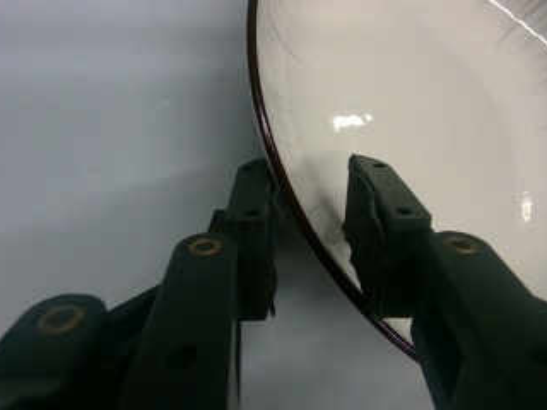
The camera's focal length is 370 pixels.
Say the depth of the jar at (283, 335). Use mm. There isn't a jar in this view.
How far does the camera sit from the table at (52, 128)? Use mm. The table at (52, 128) lies at roughly 95 mm from the camera.
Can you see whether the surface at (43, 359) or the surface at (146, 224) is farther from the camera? Measured from the camera, the farther of the surface at (43, 359) and the surface at (146, 224) is the surface at (146, 224).
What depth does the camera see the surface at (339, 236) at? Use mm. Looking through the camera, the surface at (339, 236) is about 112 mm away.
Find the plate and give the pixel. (452, 128)
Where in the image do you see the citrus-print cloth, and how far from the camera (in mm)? I don't see the citrus-print cloth anywhere in the frame.
